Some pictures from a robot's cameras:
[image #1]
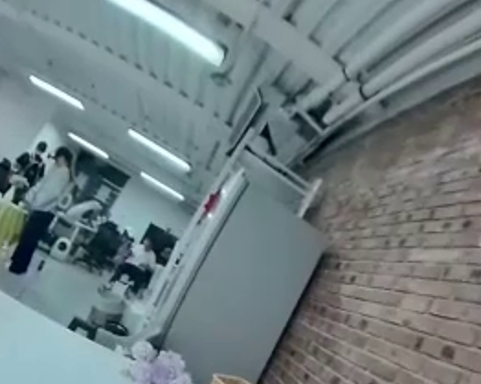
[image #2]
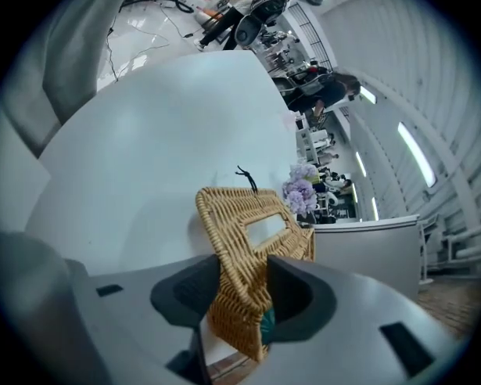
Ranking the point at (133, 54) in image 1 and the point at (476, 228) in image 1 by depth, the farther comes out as the point at (133, 54) in image 1.
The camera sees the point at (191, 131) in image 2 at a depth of 16 cm.
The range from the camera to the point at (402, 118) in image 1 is 162 cm.
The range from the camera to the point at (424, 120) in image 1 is 137 cm.
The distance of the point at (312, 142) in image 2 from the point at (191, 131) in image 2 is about 210 cm.
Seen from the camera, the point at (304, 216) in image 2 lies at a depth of 36 cm.
